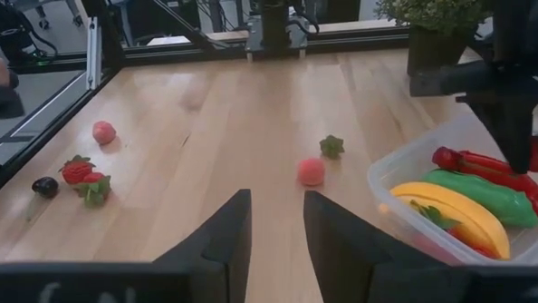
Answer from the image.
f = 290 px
How far must the arm move sideways so the gripper is aligned with the red pepper @ column 462, row 161?
right 0.198 m
Is the gripper more to the left than the banana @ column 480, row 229 is? Return a boolean.
true
Which of the pink fruit @ column 103, row 131 and the green oblong veg has the smaller distance to the fingertips?
the green oblong veg
Compute the distance along the gripper's forward axis from the finger tips to the red pepper @ column 462, row 161.
0.168 m
In the camera on the hand, the banana is how much up or down from the gripper center line?
down 0.073 m
